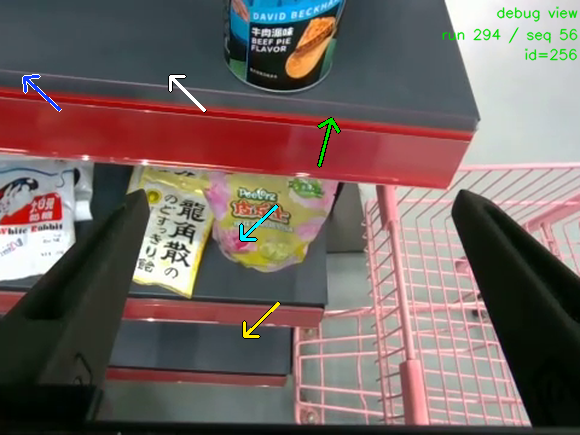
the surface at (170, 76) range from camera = 22.1 cm
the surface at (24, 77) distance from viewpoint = 20.9 cm
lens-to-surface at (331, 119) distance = 23.2 cm
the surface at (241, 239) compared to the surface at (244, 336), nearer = the surface at (241, 239)
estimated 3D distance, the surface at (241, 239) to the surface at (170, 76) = 35.6 cm
